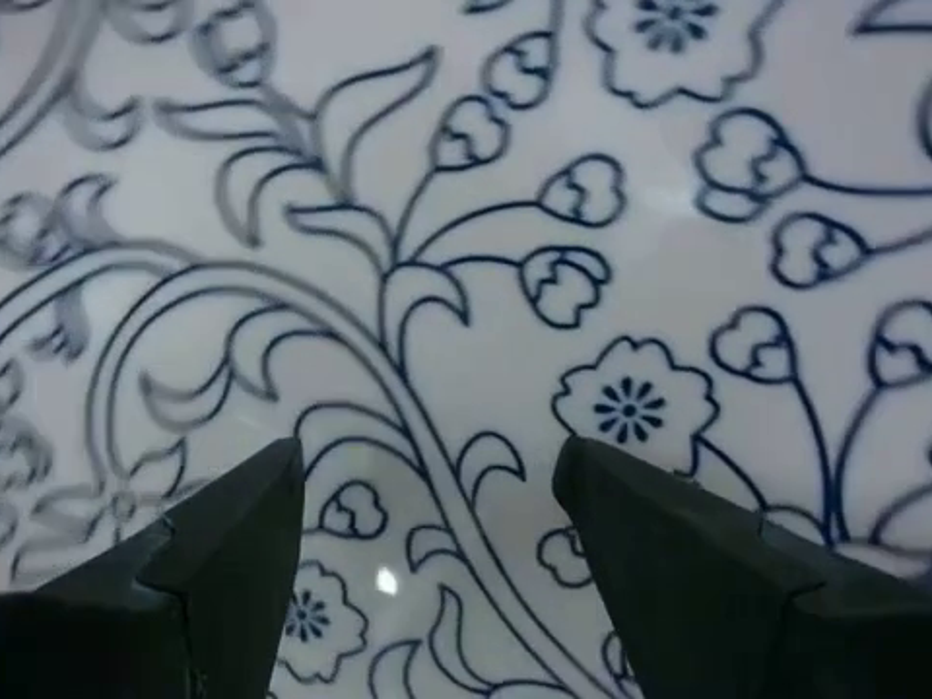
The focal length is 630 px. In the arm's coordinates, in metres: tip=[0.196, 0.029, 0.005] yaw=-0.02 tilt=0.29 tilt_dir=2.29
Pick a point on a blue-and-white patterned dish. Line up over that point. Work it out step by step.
Blue-and-white patterned dish: pixel (428, 233)
Where the gripper would land: (447, 450)
Offset right in the image ≈ -0.004 m
Offset up in the image ≈ 0.040 m
Image right, in the arm's axes = (cos(yaw), sin(yaw)) = (cos(-0.02), sin(-0.02)) = (1.000, -0.020)
Image up, in the arm's axes = (-sin(yaw), cos(yaw)) = (0.020, 1.000)
Move = offset right × image right + offset up × image up = -0.004 × (1.000, -0.020) + 0.040 × (0.020, 1.000) = (-0.003, 0.040) m
Goal = tip + move = (0.196, 0.029) + (-0.003, 0.040) = (0.193, 0.069) m
Distance to move = √((-0.003)² + 0.040²) = 0.040 m
Already lined up (within 0.02 m)? 0.040 ≥ 0.02, so no
